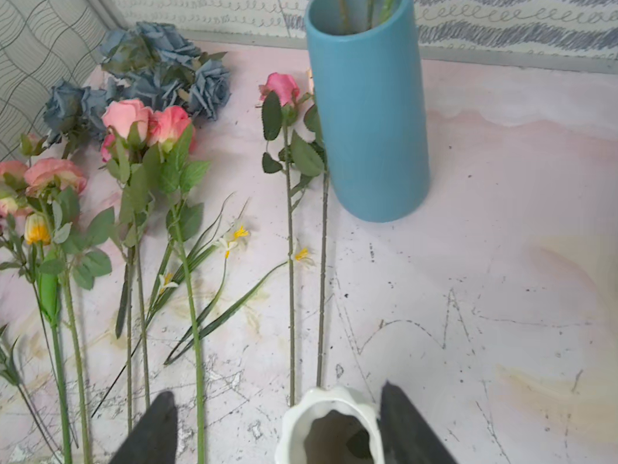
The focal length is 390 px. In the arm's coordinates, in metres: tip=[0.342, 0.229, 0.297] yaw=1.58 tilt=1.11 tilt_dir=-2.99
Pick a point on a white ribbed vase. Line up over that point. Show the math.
White ribbed vase: pixel (330, 456)
Spot straight below the gripper: (346, 451)
Error right in the picture ≈ -0.008 m
Error up in the picture ≈ -0.002 m
Picture right, in the arm's axes = (cos(yaw), sin(yaw)) = (cos(1.58), sin(1.58)) = (-0.009, 1.000)
Picture up, in the arm's axes = (-sin(yaw), cos(yaw)) = (-1.000, -0.009)
Move = error right · picture right + error up · picture up = -0.008 · (-0.009, 1.000) + (-0.002) · (-1.000, -0.009) = (0.002, -0.008) m
Target = tip + move = (0.342, 0.229) + (0.002, -0.008) = (0.344, 0.221) m
Distance to move = √(0.002² + (-0.008)²) = 0.008 m
Lined up before moving (within 0.02 m)? 0.008 < 0.02, so yes
